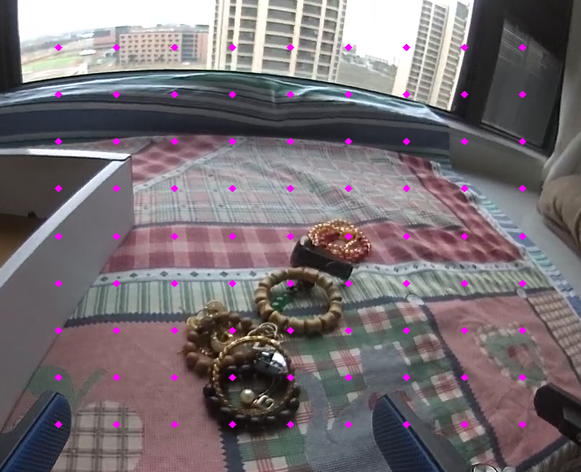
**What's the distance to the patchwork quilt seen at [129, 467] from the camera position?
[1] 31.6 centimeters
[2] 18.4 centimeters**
2

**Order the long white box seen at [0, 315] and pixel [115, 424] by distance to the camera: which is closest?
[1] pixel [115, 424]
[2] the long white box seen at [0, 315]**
2

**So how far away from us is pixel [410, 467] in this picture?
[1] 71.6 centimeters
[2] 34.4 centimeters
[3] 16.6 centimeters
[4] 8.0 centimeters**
4

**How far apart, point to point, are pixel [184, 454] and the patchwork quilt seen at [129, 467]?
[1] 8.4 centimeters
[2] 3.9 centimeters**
2

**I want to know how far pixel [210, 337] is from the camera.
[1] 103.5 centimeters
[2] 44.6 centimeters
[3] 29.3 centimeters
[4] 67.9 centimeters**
3

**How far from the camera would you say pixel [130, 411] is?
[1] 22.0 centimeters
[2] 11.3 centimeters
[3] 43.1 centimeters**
1

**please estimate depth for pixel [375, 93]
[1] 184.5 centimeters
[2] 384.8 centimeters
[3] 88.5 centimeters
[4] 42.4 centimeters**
3

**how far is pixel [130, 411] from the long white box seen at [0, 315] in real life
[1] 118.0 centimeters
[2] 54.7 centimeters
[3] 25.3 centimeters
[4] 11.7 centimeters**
4

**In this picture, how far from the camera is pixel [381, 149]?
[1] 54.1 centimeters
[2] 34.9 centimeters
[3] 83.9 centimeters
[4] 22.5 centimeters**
3

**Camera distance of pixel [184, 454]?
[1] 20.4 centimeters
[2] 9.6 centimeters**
1

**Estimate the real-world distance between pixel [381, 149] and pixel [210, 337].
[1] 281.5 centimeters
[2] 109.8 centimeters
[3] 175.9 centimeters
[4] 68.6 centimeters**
4

